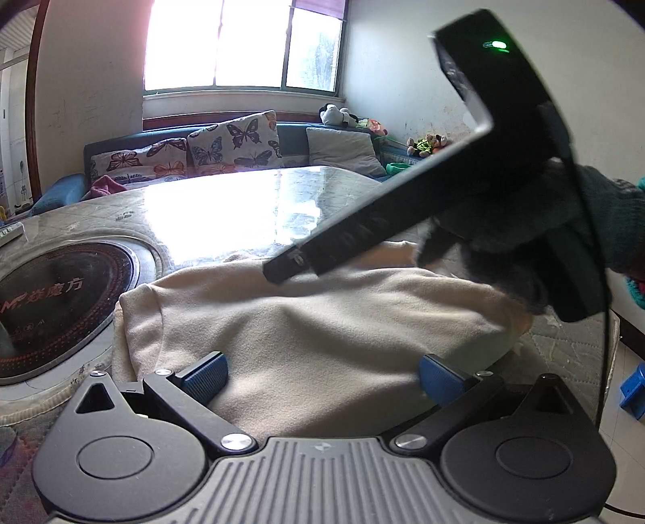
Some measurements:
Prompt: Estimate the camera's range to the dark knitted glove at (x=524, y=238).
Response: 0.12 m

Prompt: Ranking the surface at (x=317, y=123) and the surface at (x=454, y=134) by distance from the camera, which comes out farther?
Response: the surface at (x=317, y=123)

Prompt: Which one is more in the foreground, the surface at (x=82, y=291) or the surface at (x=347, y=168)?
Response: the surface at (x=82, y=291)

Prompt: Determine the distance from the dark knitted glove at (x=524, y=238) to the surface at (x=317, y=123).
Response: 2.74 m

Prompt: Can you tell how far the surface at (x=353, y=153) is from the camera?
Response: 2.15 m

